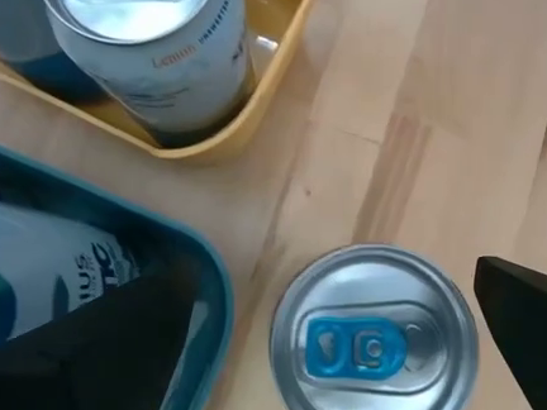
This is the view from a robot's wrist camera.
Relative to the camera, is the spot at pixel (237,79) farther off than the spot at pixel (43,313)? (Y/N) Y
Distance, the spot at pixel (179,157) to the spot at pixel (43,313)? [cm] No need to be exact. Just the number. 8
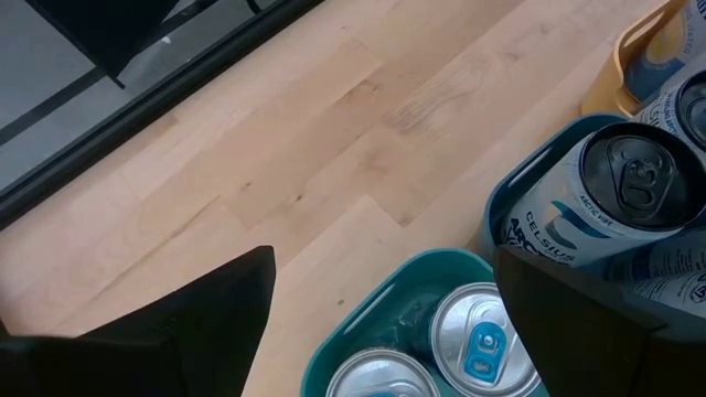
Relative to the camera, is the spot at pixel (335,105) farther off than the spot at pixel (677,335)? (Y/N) Y
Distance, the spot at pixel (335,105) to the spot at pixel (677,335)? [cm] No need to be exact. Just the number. 34
